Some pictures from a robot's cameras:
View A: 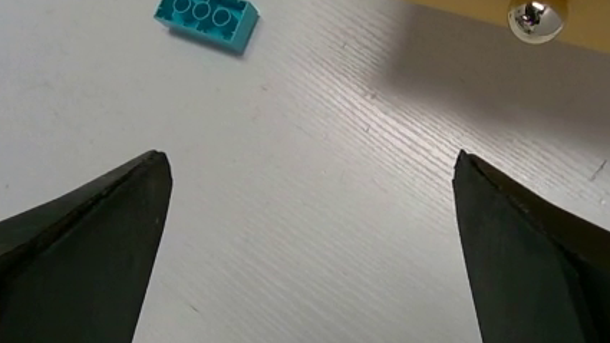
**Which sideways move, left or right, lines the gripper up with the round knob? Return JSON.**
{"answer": "right"}

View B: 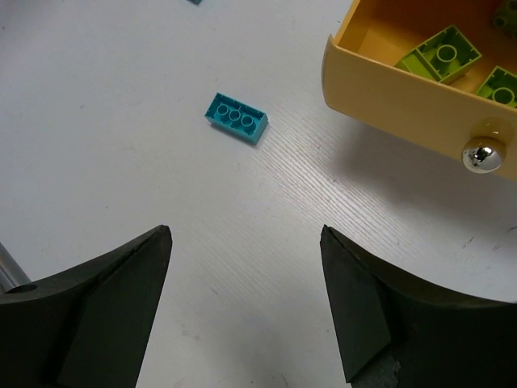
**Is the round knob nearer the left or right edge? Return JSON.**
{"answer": "right"}

